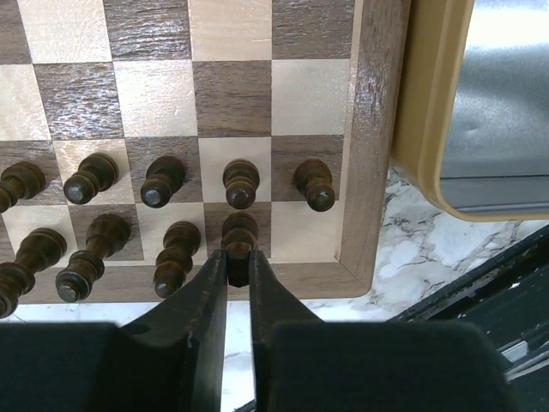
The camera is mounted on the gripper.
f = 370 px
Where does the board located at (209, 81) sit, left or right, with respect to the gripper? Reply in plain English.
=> From the hand's current position, the board is to the left.
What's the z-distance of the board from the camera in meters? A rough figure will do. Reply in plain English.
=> The camera is separated from the board by 0.15 m.
